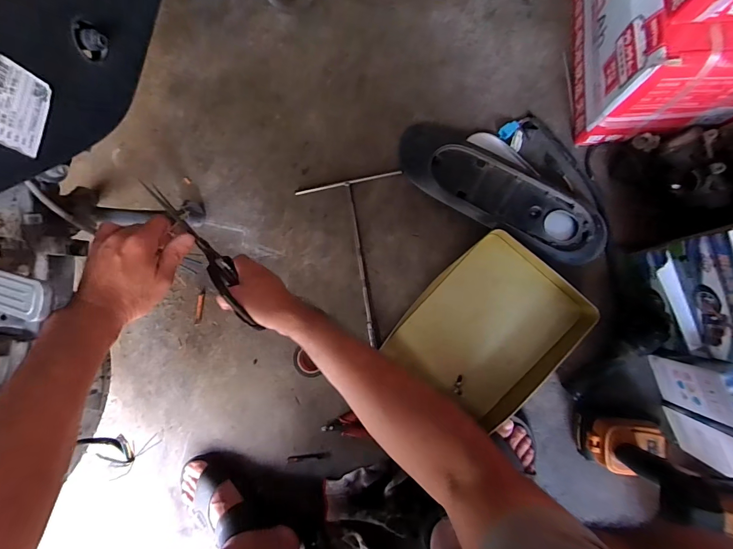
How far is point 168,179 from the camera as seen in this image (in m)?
0.712

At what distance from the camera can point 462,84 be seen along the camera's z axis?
64.8 cm

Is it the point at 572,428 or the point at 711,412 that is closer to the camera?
the point at 711,412

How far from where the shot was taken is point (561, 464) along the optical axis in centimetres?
59.3

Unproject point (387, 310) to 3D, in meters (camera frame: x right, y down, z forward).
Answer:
(0.037, 0.064, 0.632)

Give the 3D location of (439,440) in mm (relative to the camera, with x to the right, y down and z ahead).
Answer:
(66, 150, 323)

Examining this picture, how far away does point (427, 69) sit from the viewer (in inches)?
25.73

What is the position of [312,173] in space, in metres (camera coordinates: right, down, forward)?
(-0.100, -0.188, 0.666)

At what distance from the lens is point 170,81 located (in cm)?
71.6

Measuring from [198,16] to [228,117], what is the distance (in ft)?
0.728

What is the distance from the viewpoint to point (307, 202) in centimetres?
66.4

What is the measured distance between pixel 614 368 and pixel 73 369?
2.337 ft

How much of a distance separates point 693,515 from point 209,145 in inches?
34.42

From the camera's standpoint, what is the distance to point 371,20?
0.661 meters

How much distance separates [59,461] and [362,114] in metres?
0.629

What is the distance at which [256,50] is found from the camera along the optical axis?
0.695 metres

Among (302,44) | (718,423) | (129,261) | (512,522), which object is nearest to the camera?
(512,522)

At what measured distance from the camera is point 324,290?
2.145 ft

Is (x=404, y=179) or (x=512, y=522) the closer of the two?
(x=512, y=522)

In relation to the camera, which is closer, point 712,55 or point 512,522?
point 512,522

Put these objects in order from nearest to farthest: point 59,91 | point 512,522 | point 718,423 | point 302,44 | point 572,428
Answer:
point 512,522
point 59,91
point 718,423
point 572,428
point 302,44

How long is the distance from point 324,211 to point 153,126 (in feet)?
1.279

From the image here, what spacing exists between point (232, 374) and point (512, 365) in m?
0.506
